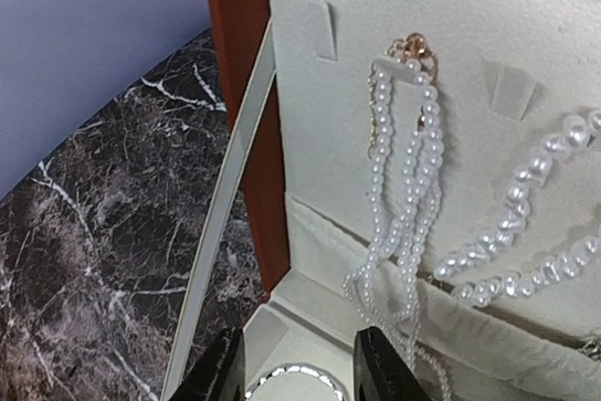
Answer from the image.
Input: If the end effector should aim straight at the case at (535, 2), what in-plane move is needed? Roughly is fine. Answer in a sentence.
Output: Relative to where the gripper currently aims, the case at (535, 2) lies 45 millimetres to the right and 88 millimetres up.
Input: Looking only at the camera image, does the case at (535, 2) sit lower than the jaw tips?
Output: No.
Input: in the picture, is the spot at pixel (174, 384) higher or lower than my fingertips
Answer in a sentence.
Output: The spot at pixel (174, 384) is lower in the picture.
